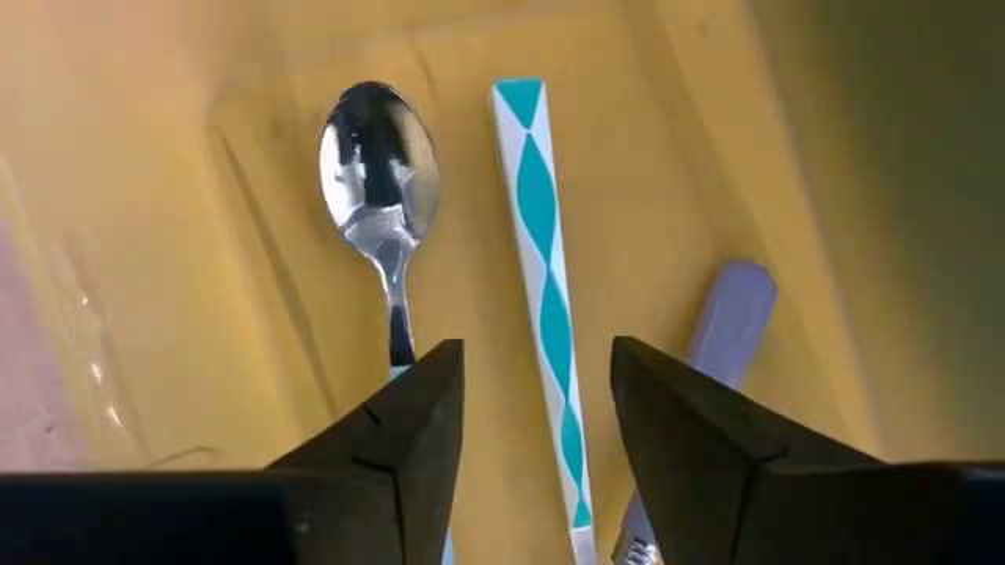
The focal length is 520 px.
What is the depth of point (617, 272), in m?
0.152
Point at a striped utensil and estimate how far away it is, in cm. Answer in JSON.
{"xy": [542, 316], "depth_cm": 13.8}
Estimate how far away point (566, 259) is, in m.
0.149
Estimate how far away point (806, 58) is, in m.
0.168
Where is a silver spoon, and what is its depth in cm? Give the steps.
Location: (379, 157)
Opposite edges: (360, 82), (414, 351)
Span in the image = √((414 − 360)² + (351 − 82)²) = 274 px
Actual span ≈ 7.0 cm
Depth = focal length × actual span / span in the image = 520 × 7.0 / 274 = 13.3 cm
